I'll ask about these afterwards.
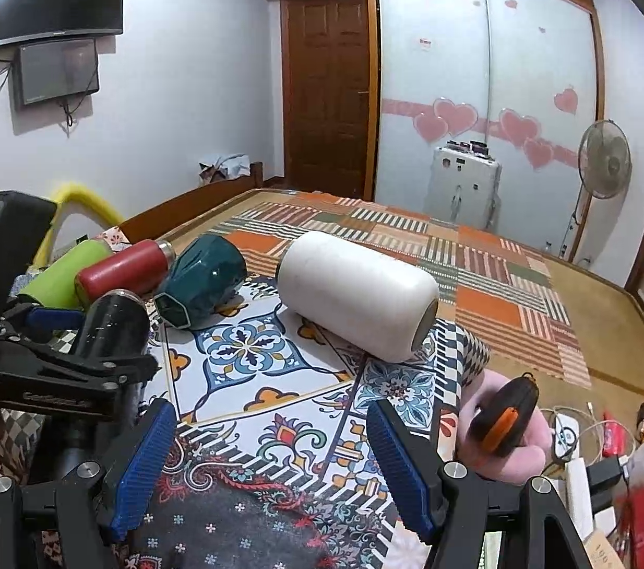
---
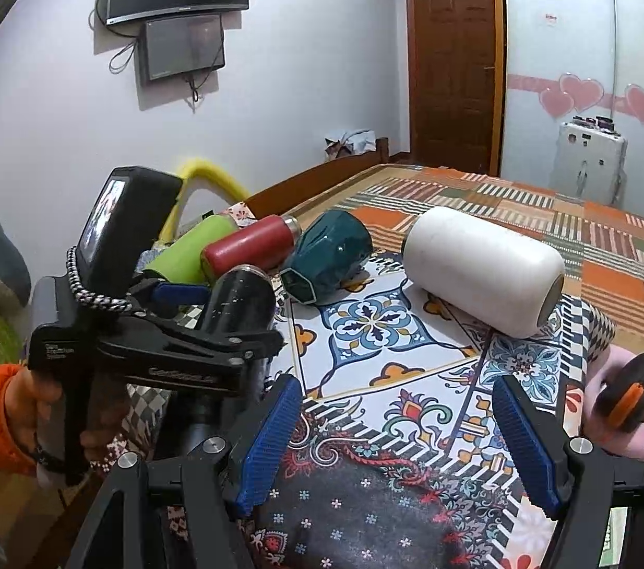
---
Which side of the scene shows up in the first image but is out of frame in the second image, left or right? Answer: right
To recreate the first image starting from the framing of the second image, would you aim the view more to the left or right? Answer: right
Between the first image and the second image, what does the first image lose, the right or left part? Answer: left
